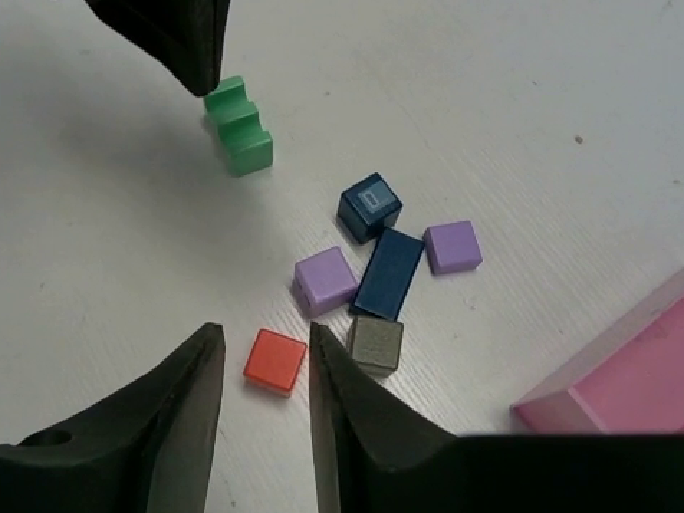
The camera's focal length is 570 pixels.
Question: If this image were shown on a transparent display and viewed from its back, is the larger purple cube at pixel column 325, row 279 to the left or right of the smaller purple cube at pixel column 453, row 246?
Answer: Right

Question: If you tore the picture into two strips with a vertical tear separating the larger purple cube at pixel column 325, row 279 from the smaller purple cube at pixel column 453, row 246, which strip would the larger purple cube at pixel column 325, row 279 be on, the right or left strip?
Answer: Left

